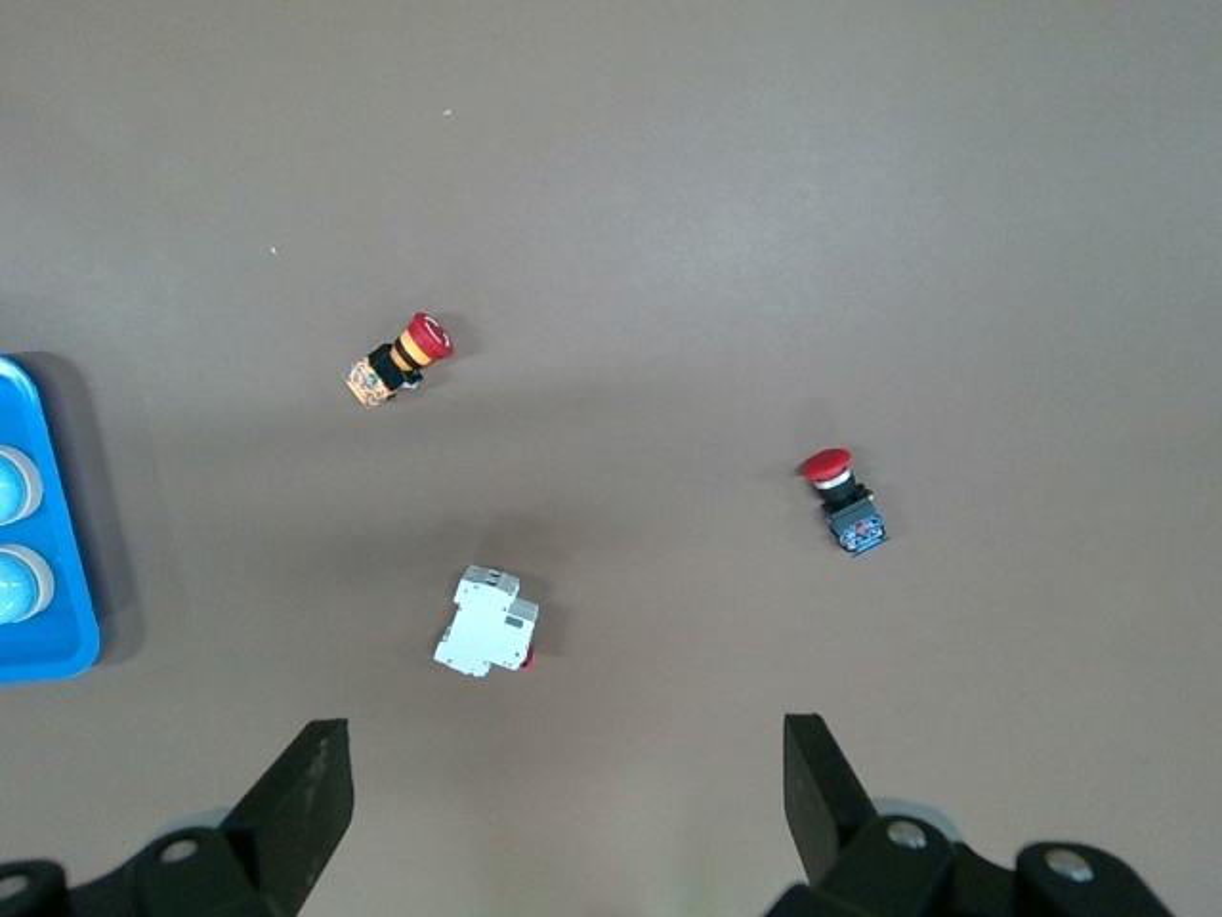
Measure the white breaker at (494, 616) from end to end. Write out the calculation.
True size ~ 8.2 cm
Opposite edges: (475, 675), (509, 575)
Size in pixels = sqrt((509 - 475)**2 + (675 - 575)**2) = 106 px
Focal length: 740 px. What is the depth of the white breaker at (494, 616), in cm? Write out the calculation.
Distance from the camera = focal length * true size / size in pixels = 740 * 8.2 / 106 = 57.2 cm
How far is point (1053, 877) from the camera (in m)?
0.093
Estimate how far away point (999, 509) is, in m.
0.587
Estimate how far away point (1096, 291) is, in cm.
55.1
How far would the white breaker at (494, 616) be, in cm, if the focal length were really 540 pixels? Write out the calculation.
Distance from the camera = focal length * true size / size in pixels = 540 * 8.2 / 106 = 41.8 cm
